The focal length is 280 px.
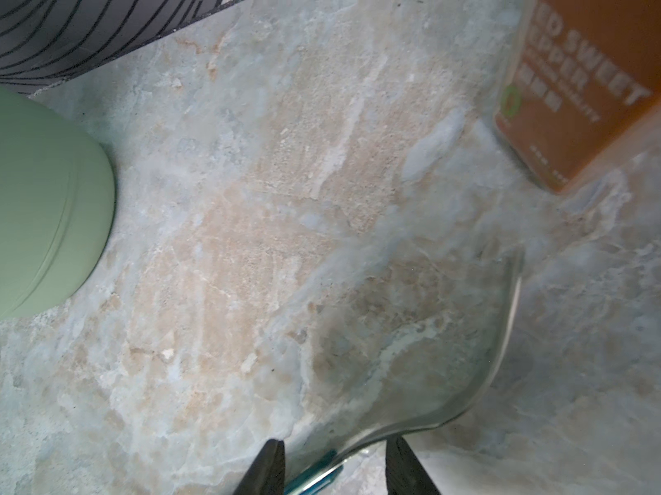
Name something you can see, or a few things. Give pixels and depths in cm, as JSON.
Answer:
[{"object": "orange jar", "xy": [614, 85], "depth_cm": 5.9}]

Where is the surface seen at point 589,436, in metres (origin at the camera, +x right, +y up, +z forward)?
(0.087, -0.059, 0.094)

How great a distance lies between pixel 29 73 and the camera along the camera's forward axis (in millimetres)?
241

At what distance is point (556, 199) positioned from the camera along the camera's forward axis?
0.101 meters

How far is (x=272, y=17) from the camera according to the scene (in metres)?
0.159

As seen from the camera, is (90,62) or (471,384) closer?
(471,384)

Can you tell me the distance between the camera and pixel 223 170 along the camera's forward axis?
0.156 meters

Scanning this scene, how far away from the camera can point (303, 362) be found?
12.8 cm

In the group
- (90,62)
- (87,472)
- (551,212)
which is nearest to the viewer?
(551,212)

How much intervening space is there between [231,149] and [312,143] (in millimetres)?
51

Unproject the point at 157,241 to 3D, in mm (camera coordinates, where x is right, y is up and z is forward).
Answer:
(-105, 3, 167)

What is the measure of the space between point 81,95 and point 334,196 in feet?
0.794

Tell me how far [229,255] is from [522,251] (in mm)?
133

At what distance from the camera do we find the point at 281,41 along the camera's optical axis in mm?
155

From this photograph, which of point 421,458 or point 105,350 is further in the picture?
point 105,350

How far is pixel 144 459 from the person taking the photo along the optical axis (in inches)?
6.16

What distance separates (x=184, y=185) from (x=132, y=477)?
0.528 ft

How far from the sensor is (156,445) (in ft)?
0.506
